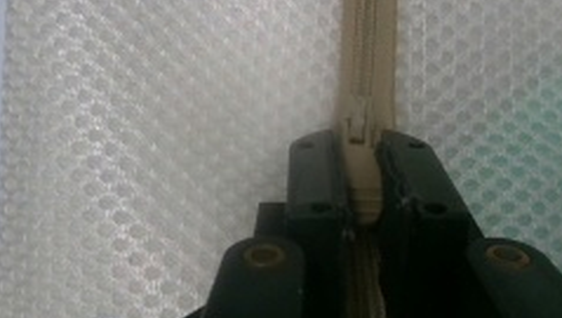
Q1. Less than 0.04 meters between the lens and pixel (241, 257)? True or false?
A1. false

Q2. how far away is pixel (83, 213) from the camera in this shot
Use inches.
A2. 4.7 inches

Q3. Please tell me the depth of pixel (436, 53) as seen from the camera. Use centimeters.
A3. 10.4 centimeters

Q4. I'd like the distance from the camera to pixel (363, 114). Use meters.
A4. 0.099 meters

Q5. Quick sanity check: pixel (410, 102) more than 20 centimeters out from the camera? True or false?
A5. false

